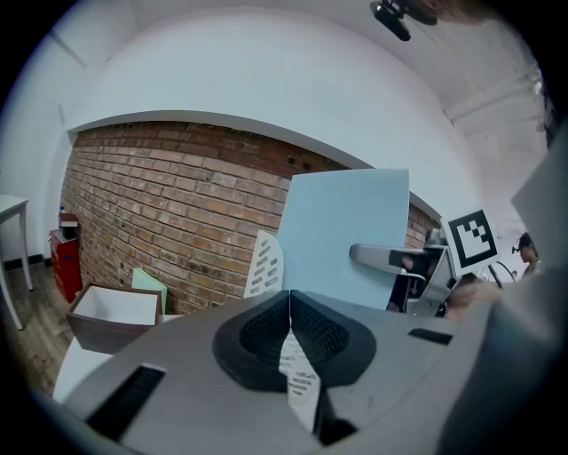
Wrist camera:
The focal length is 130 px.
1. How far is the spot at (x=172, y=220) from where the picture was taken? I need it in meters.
about 0.502m
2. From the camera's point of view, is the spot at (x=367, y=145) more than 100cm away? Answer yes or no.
no
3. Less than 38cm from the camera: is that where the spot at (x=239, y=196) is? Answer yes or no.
no
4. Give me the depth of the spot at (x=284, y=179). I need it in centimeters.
about 57.3cm
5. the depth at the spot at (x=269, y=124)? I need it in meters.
about 0.420m
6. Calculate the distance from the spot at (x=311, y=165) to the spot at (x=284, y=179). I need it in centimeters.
about 15.0cm
